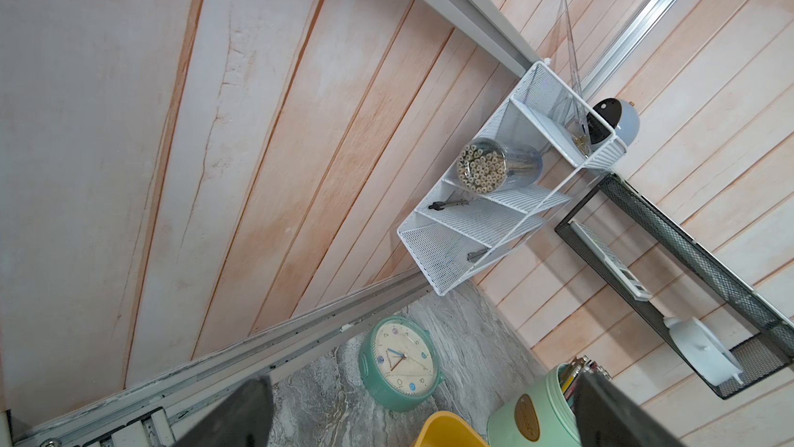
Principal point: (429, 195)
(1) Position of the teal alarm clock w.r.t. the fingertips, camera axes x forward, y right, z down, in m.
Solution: 0.377, -0.037, 0.161
